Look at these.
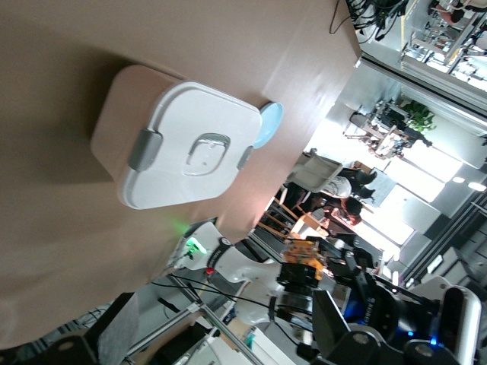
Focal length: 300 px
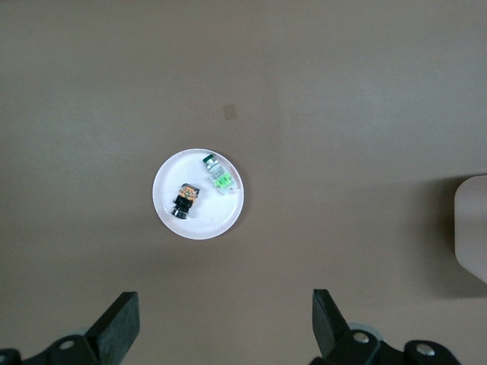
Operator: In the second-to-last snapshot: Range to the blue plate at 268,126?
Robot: The blue plate at 268,126 sits about 107.3 cm away.
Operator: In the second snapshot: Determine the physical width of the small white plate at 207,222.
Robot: The small white plate at 207,222: about 18.6 cm.
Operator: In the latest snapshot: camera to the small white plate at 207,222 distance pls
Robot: Roughly 61.5 cm.
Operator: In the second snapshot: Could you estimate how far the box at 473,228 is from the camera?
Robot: Close to 52.3 cm.
